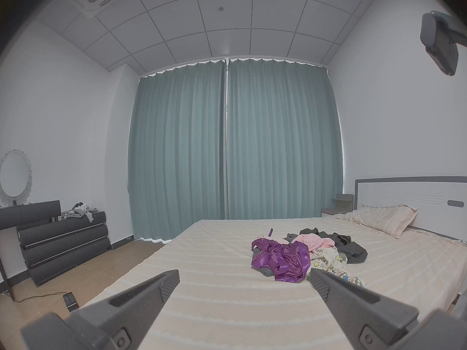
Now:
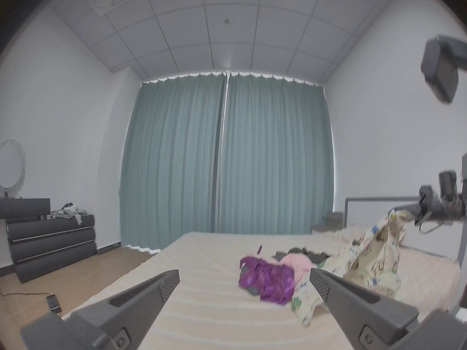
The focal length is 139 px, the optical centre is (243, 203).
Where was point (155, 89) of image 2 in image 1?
[154, 82]
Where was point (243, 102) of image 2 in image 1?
[244, 87]
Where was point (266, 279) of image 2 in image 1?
[279, 258]
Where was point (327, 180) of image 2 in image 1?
[336, 162]
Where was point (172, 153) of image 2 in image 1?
[177, 144]
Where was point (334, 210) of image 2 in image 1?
[344, 192]
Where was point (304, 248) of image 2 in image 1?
[316, 229]
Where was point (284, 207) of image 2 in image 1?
[293, 191]
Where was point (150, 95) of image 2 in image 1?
[149, 89]
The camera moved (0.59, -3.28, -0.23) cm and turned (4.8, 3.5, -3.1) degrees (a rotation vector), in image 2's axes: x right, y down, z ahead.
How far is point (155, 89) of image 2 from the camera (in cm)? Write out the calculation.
In image 1: (154, 82)
Lens distortion: too large to triangulate
Depth ≈ 168.9 cm
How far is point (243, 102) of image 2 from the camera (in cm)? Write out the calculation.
In image 1: (244, 87)
Lens distortion: too large to triangulate
Depth ≈ 177.4 cm
